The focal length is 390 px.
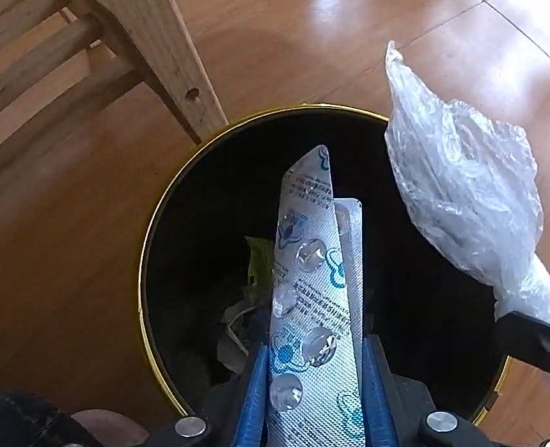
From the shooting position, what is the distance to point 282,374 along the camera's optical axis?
0.11 m

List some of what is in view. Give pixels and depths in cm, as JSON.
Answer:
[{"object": "round black gold-rimmed bin", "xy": [156, 248], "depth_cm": 24.2}]

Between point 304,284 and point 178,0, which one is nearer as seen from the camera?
point 304,284

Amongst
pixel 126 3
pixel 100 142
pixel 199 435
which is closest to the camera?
pixel 199 435

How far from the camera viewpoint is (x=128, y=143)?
557 millimetres

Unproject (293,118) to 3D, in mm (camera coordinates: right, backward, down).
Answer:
(12, -267, -73)

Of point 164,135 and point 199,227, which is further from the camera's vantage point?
point 164,135

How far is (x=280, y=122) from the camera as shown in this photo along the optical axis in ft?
0.87

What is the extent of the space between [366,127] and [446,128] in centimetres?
13.7

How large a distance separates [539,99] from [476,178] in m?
0.78

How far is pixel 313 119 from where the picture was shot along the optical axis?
0.27 meters

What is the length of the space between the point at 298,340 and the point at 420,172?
0.253 ft

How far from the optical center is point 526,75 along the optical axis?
0.71 metres

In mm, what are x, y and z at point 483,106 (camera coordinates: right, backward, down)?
(389, -651, -231)

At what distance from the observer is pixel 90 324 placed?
0.46 metres

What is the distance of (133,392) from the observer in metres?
0.43

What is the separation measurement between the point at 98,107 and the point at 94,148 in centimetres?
26.9

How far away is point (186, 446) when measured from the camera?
0.07 m
